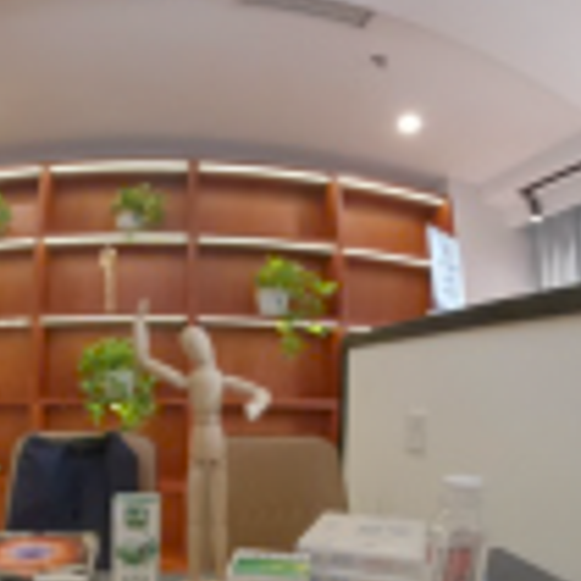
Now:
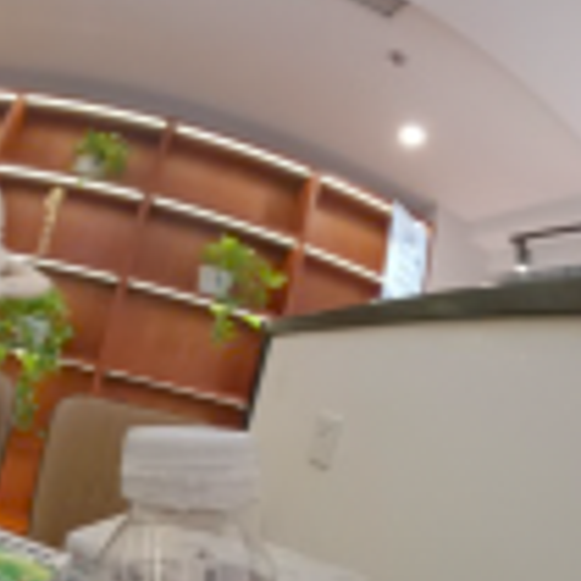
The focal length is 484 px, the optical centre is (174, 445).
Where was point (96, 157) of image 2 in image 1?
[135, 211]
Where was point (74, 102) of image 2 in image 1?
[98, 164]
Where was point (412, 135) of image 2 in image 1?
[409, 123]
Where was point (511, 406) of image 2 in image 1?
[547, 385]
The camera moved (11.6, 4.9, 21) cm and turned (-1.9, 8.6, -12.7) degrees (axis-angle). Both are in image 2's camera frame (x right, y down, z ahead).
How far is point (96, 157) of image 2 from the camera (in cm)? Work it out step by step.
Match in image 1: (135, 211)
Lens distortion: too large to triangulate
Depth by eye ~ 200.0 cm
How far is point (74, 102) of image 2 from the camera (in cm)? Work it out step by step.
Match in image 1: (98, 164)
Lens distortion: too large to triangulate
Depth by eye ~ 190.2 cm
